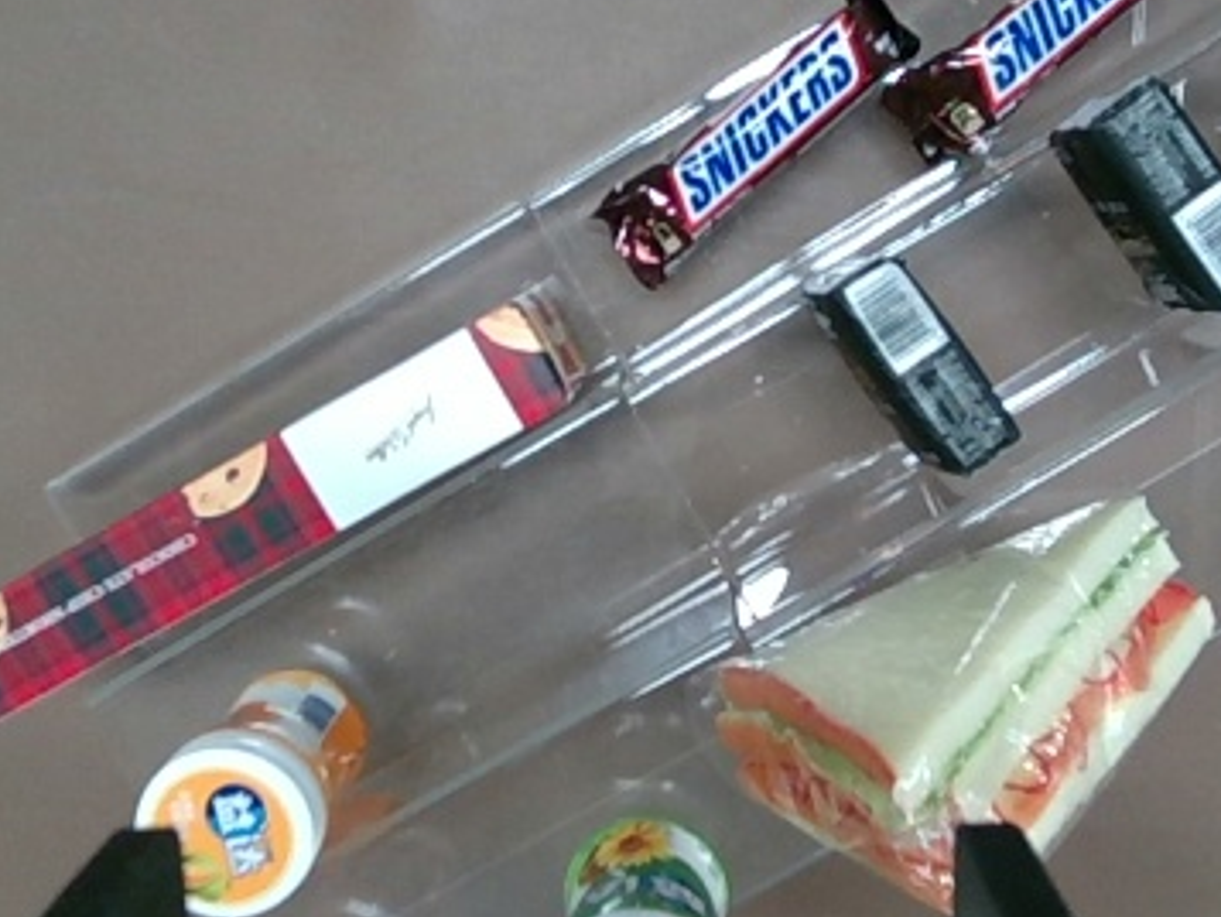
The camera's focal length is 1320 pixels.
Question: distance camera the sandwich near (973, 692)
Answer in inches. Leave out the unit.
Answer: 12.7

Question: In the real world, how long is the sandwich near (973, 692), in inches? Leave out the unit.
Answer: 5.6

